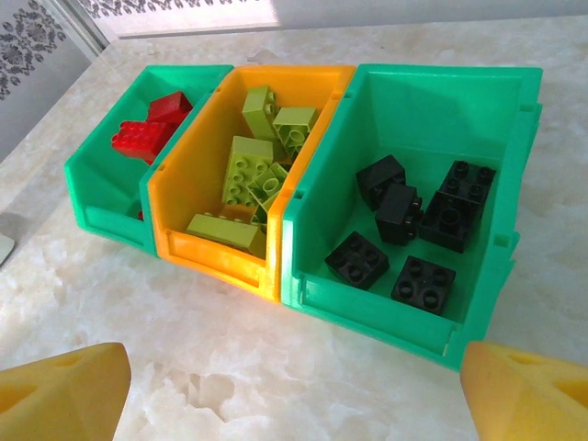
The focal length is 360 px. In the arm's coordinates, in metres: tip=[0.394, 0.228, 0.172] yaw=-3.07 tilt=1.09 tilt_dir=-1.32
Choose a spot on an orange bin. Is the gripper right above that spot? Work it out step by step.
Orange bin: at (212, 248)
Spot straight below the gripper: (381, 425)
Gap right in the image ≈ -0.100 m
Gap up in the image ≈ 0.115 m
Image right, in the arm's axes = (cos(yaw), sin(yaw)) = (cos(-3.07), sin(-3.07)) = (-0.997, -0.072)
Image up, in the arm's axes = (-sin(yaw), cos(yaw)) = (0.072, -0.997)
Move = gap right × image right + gap up × image up = -0.100 × (-0.997, -0.072) + 0.115 × (0.072, -0.997) = (0.108, -0.107) m
Goal = tip + move = (0.394, 0.228) + (0.108, -0.107) = (0.502, 0.121) m
Distance to move = √(0.108² + (-0.107)²) = 0.152 m
Lined up (within 0.02 m)? 0.152 ≥ 0.02, so no
